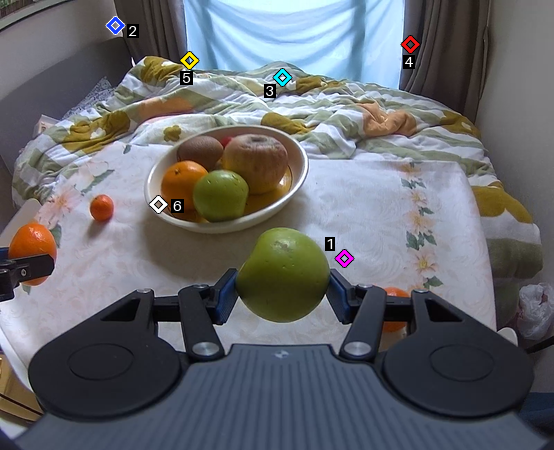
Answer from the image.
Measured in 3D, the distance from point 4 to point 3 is 68.2 cm.
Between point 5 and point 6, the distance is 149.1 cm.
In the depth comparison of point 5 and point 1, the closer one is point 1.
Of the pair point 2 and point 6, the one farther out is point 2.
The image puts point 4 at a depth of 96.8 cm.
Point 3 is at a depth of 105.5 cm.
